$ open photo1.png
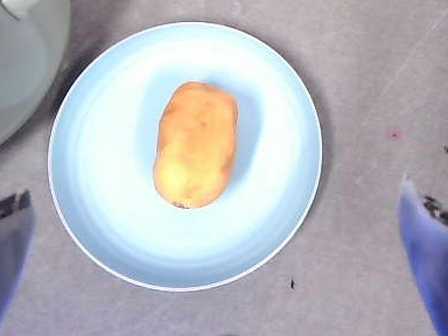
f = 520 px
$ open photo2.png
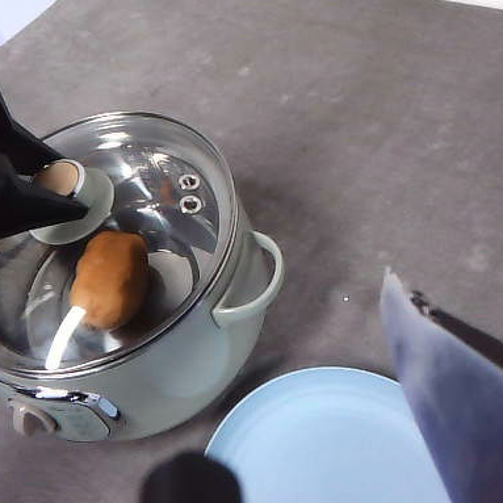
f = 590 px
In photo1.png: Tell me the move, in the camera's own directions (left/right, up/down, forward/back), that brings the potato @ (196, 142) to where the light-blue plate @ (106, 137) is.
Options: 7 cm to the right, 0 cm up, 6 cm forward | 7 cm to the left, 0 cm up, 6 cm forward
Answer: 7 cm to the left, 0 cm up, 6 cm forward
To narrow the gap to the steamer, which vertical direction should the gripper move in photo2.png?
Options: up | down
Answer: down
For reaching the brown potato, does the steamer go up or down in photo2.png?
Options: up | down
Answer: up
